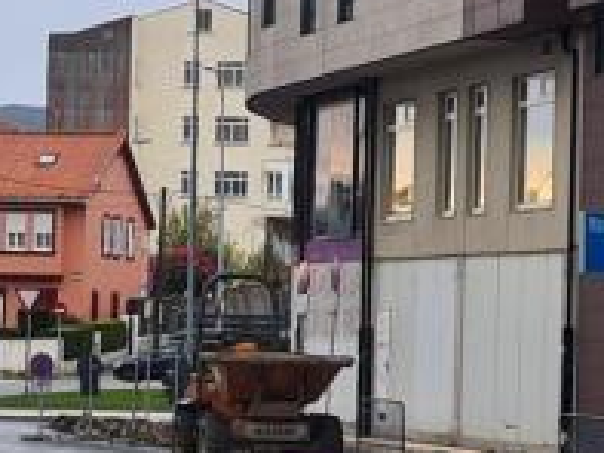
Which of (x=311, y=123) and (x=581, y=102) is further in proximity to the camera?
(x=311, y=123)

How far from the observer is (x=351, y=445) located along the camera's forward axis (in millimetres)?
47582

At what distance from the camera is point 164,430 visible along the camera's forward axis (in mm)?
51712

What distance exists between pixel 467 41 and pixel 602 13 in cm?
410

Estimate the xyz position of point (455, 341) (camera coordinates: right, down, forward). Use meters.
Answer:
(2.87, 2.17, 47.61)

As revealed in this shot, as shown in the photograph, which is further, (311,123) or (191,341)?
(311,123)

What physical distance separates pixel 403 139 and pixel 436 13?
5372 mm

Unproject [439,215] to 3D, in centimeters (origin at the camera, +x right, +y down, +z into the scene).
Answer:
(265, -21, 4868)

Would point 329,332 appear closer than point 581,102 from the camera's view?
No

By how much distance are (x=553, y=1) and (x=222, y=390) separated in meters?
9.01

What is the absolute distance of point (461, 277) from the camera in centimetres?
4746

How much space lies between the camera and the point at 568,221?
42846mm

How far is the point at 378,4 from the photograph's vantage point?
1906 inches

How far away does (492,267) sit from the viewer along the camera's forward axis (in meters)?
46.2

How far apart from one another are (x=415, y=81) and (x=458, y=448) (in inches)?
313

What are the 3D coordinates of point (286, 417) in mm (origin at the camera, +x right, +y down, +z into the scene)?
(-244, 2974, 38877)

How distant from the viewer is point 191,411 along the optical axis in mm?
39566

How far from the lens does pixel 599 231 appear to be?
37558 mm

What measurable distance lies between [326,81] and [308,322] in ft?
19.9

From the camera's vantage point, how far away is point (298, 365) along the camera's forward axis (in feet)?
126

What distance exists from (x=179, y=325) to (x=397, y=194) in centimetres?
542
